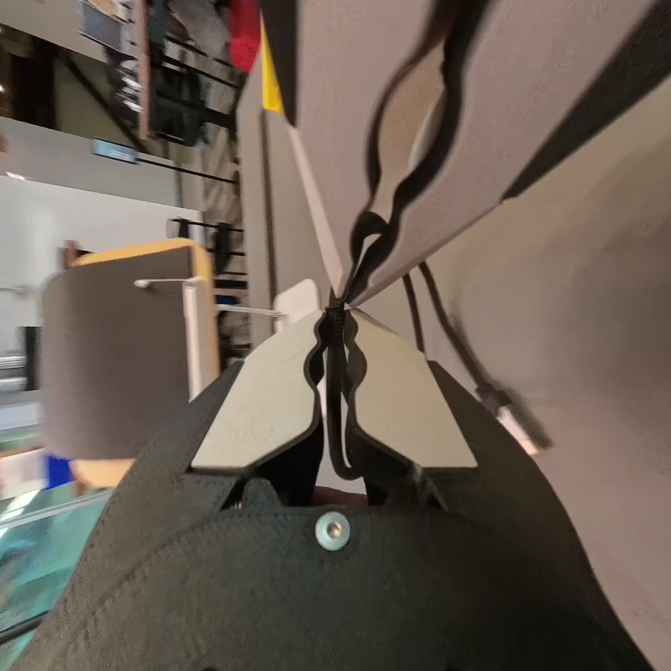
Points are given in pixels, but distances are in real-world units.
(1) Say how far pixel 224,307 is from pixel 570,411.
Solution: 40.5 centimetres
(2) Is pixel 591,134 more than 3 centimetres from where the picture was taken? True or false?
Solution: true
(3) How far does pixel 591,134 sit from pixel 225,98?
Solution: 441.5 centimetres
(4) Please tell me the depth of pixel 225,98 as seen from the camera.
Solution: 328.0 centimetres
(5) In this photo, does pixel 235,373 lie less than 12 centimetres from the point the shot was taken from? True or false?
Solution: true
